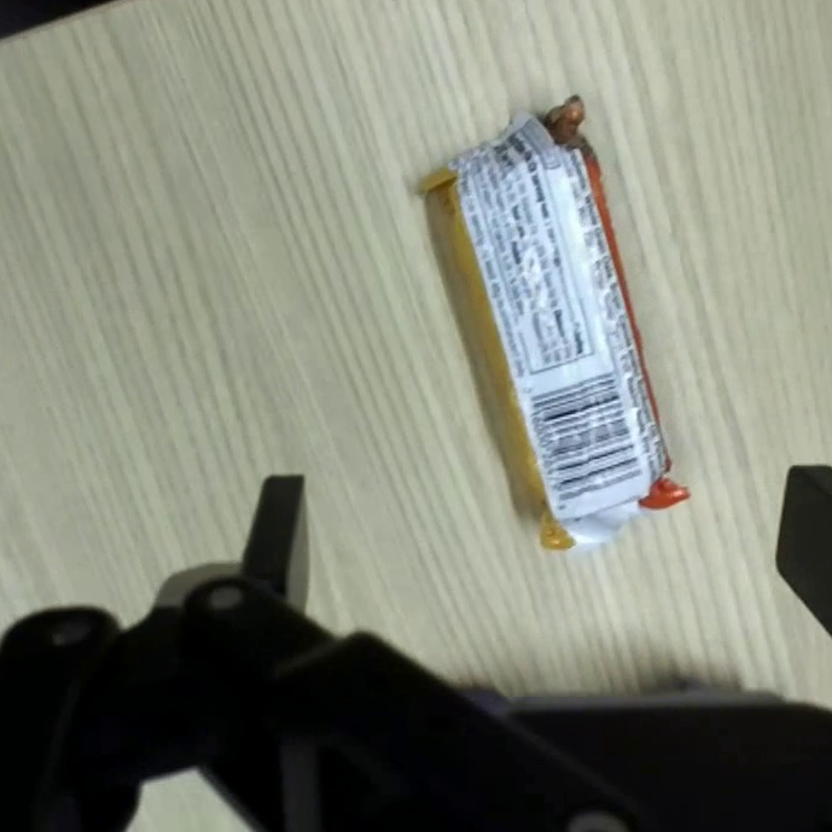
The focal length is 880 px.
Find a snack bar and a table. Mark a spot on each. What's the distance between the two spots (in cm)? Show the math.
Snack bar: pixel (557, 320), depth ≈ 23.9 cm
Table: pixel (22, 343), depth ≈ 25.1 cm
Difference in the image plane ≈ 15.0 cm
Depth difference = 25.1 - 23.9 = 1.2 cm
Distance = √(difference in the image plane² + depth difference²) = √(15.0² + 1.2²) = 15.0 cm
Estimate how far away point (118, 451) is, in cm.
26.1
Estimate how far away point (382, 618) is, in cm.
28.0
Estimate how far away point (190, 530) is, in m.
0.268
